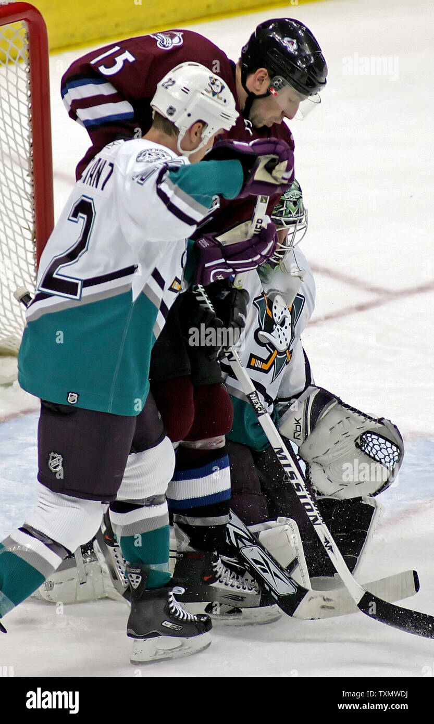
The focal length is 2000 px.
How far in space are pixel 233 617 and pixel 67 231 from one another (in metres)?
1.23

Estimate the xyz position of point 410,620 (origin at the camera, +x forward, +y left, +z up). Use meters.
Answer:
(4.20, -0.41, -0.54)

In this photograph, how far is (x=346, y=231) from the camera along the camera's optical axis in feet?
30.7

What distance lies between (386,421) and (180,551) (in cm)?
69

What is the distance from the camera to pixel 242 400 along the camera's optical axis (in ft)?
15.5

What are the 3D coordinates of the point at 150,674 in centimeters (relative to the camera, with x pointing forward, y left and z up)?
(379, 13, -59)

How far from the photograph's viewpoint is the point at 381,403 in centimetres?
670

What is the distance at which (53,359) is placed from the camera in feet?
11.9

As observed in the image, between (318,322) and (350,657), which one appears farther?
(318,322)

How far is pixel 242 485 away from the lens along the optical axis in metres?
4.75

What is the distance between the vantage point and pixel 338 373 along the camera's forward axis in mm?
7125

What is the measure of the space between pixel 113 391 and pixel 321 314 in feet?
14.5

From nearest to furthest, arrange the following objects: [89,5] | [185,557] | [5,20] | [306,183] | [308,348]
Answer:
1. [185,557]
2. [5,20]
3. [308,348]
4. [306,183]
5. [89,5]

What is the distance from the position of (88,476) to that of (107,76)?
1.35 meters

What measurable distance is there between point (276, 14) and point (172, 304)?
10468 millimetres

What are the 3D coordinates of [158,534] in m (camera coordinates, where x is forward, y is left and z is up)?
(4.00, 0.12, -0.34)

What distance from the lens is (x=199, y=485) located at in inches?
172

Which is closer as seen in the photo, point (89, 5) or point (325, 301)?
point (325, 301)

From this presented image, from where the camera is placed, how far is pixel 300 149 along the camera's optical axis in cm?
1116

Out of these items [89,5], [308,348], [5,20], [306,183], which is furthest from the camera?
[89,5]

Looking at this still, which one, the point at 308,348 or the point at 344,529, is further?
the point at 308,348

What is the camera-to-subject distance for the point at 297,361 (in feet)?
16.3

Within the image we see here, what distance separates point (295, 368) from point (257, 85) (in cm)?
71
